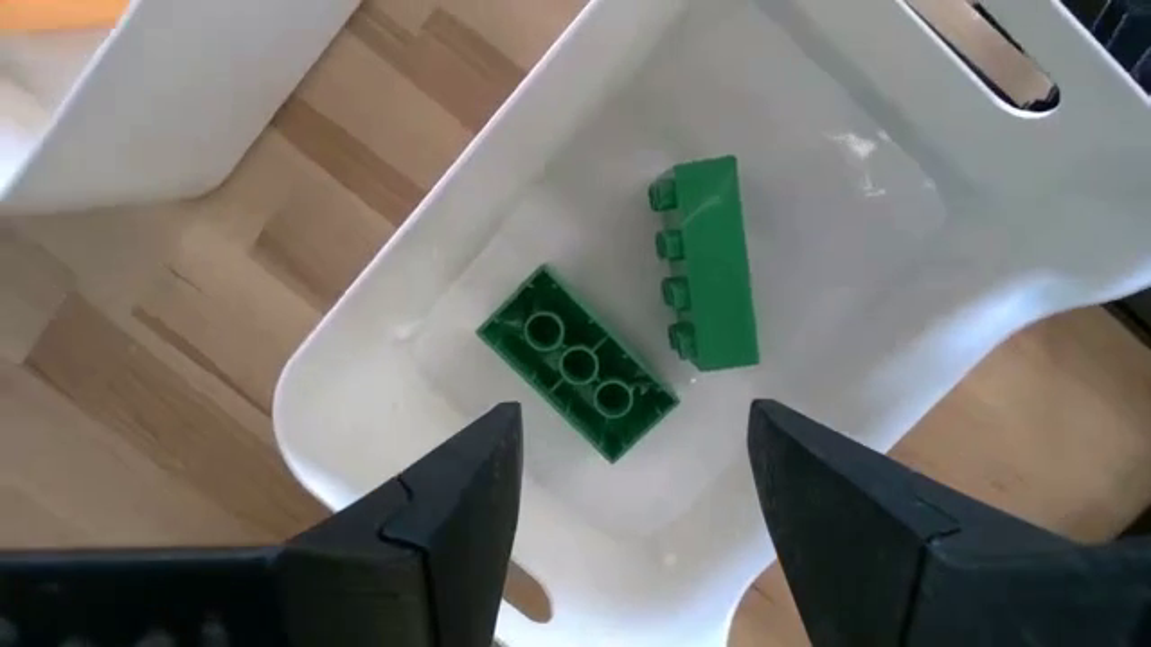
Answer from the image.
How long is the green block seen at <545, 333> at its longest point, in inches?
2.6
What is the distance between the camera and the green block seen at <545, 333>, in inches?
7.9
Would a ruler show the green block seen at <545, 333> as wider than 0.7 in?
yes
